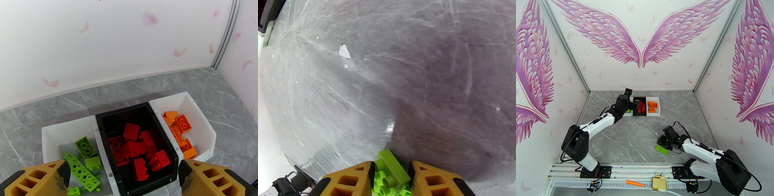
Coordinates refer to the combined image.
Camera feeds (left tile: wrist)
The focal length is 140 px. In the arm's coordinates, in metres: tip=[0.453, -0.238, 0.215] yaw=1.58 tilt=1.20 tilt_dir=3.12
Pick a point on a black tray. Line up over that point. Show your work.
Black tray: at (129, 111)
Where the gripper would land: (120, 185)
Offset right in the picture: about 0.016 m
Offset up in the picture: about 0.152 m
Picture right, in the arm's axes = (cos(yaw), sin(yaw)) = (cos(1.58), sin(1.58)) = (-0.009, 1.000)
Picture up, in the arm's axes = (-sin(yaw), cos(yaw)) = (-1.000, -0.009)
Move = offset right * picture right + offset up * picture up = 0.016 * (-0.009, 1.000) + 0.152 * (-1.000, -0.009) = (-0.152, 0.015) m
Target = tip + move = (0.453, -0.238) + (-0.152, 0.015) = (0.301, -0.223) m
Distance to move = sqrt((-0.152)^2 + 0.015^2) = 0.153 m
Lined up before the move (within 0.02 m)? 0.153 >= 0.02, so no
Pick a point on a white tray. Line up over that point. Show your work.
White tray: at (200, 119)
Where the gripper would land: (120, 185)
Offset right in the picture: about 0.192 m
Offset up in the picture: about 0.136 m
Picture right, in the arm's axes = (cos(yaw), sin(yaw)) = (cos(1.58), sin(1.58)) = (-0.009, 1.000)
Picture up, in the arm's axes = (-sin(yaw), cos(yaw)) = (-1.000, -0.009)
Move = offset right * picture right + offset up * picture up = 0.192 * (-0.009, 1.000) + 0.136 * (-1.000, -0.009) = (-0.138, 0.191) m
Target = tip + move = (0.453, -0.238) + (-0.138, 0.191) = (0.315, -0.047) m
Distance to move = sqrt((-0.138)^2 + 0.191^2) = 0.236 m
Lined up before the move (within 0.02 m)? 0.236 >= 0.02, so no
